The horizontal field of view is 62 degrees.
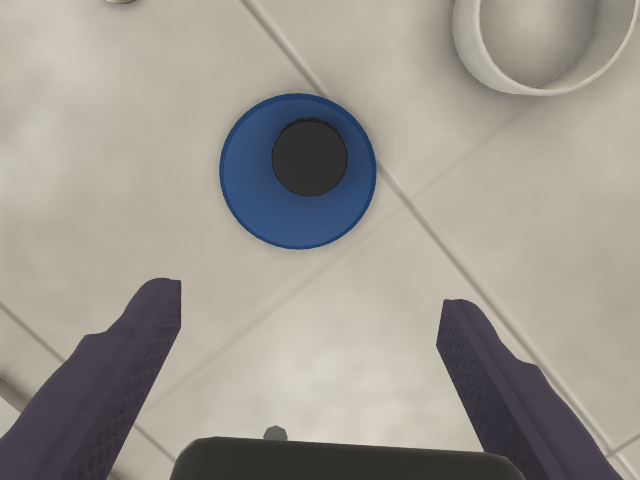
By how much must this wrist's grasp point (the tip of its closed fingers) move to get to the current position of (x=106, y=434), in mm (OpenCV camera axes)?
(-39, 15, -64)

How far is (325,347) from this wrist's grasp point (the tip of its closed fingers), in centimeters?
27.8

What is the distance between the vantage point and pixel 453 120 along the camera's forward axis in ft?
1.261

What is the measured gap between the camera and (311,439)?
0.463 m

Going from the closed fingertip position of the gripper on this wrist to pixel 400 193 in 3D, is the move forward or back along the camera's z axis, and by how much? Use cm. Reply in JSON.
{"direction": "forward", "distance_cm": 23.3}

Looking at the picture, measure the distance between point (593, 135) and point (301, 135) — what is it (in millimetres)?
217

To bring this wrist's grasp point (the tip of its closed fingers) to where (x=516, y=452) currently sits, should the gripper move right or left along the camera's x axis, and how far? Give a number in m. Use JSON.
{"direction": "right", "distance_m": 0.042}

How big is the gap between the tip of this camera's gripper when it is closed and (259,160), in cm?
23.4

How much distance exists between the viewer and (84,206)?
40.0 centimetres

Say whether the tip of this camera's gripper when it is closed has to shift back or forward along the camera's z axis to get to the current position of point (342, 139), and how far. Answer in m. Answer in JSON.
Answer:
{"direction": "forward", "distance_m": 0.180}

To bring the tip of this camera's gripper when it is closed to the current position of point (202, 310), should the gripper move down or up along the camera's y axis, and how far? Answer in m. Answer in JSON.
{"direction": "down", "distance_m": 0.034}

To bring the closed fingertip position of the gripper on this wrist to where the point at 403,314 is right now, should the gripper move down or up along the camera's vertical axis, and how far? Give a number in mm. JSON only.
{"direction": "down", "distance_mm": 37}

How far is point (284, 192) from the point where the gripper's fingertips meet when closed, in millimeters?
231

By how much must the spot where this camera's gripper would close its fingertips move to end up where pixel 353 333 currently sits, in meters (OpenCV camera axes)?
(0.030, 0.053, 0.267)

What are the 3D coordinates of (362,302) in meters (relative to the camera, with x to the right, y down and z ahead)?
(0.034, 0.050, 0.426)

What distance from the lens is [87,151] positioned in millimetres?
388

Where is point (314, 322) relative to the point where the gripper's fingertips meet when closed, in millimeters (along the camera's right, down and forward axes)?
(-2, 44, 263)

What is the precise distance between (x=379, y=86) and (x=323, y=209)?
97 millimetres

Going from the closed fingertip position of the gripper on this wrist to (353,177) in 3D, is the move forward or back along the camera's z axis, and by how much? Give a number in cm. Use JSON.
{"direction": "forward", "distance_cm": 22.0}

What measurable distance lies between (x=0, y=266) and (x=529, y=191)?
41.2 centimetres
